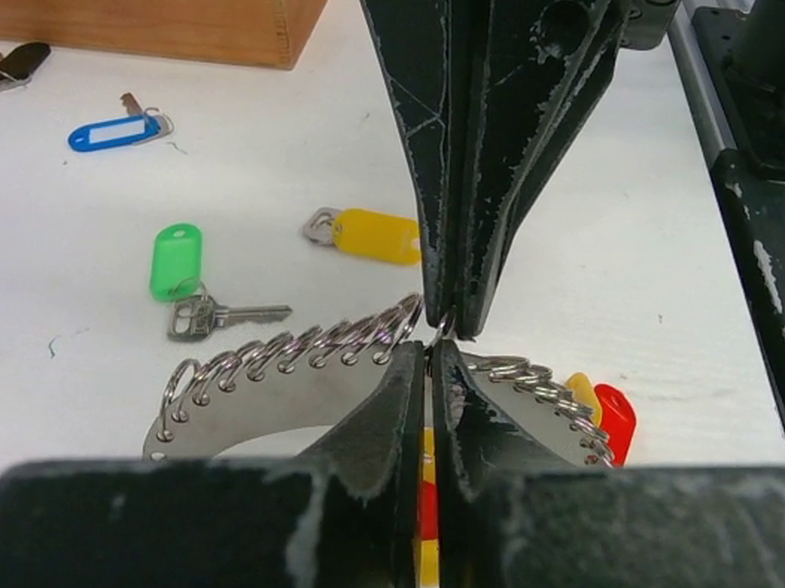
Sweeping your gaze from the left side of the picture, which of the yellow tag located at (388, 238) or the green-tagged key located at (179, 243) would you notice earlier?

the green-tagged key

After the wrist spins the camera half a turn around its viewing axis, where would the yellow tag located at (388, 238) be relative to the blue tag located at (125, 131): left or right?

left

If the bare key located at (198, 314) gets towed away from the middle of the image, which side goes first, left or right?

left

